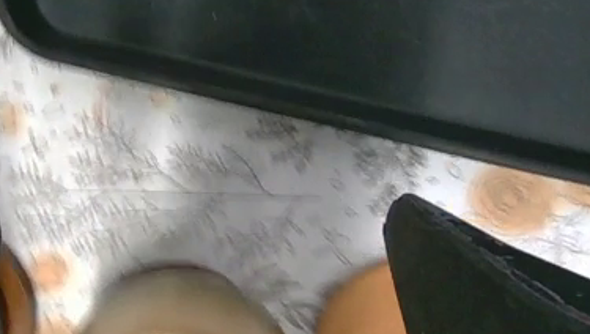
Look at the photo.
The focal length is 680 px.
depth of the spot at (438, 16)
(A) 18.0 cm
(B) 33.8 cm

(B)

depth of the spot at (463, 35)
(A) 34.0 cm
(B) 104.9 cm
(C) 49.5 cm
(D) 72.1 cm

(A)

depth of the spot at (519, 175)
(A) 77.0 cm
(B) 35.0 cm
(C) 51.9 cm
(D) 23.6 cm

(B)

depth of the spot at (395, 153)
(A) 16.5 cm
(B) 72.1 cm
(C) 150.8 cm
(D) 34.5 cm

(D)

depth of the spot at (304, 241)
(A) 20.0 cm
(B) 34.6 cm

(B)

depth of the spot at (2, 3)
(A) 30.0 cm
(B) 13.8 cm

(A)

What's the depth to the spot at (427, 123)?
(A) 33.9 cm
(B) 71.2 cm
(C) 23.4 cm
(D) 49.1 cm

(A)

Using depth, how far is the spot at (427, 123) from the spot at (438, 16)?
(A) 18.9 cm
(B) 5.2 cm
(C) 9.9 cm
(D) 36.1 cm

(B)

